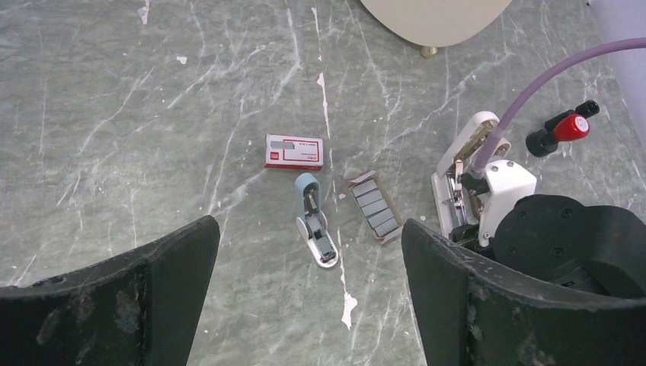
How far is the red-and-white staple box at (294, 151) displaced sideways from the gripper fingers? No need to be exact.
1 inch left
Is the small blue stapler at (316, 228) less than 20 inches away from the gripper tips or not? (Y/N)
Y
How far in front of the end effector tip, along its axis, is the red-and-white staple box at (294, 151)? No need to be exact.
8 inches
